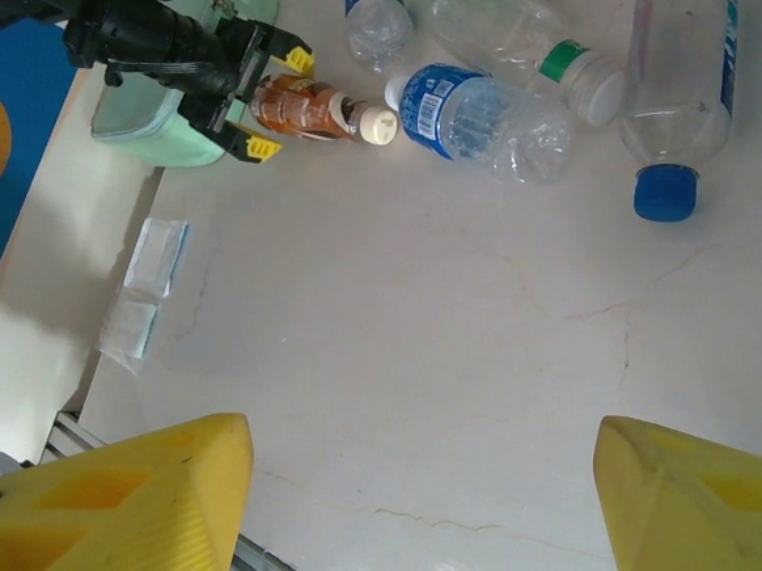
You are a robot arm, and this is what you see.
**Question:** Suppose you trimmed away the right half of the picture. Would most of the blue-capped bottle at (676,119) remain?
A. no B. yes
**Answer:** A.

**Question:** If you edit the photo so the blue-capped bottle at (676,119) and the white cap at (380,122) trade places, would the blue-capped bottle at (676,119) then be on the left or right of the white cap at (380,122)?
A. left B. right
**Answer:** A.

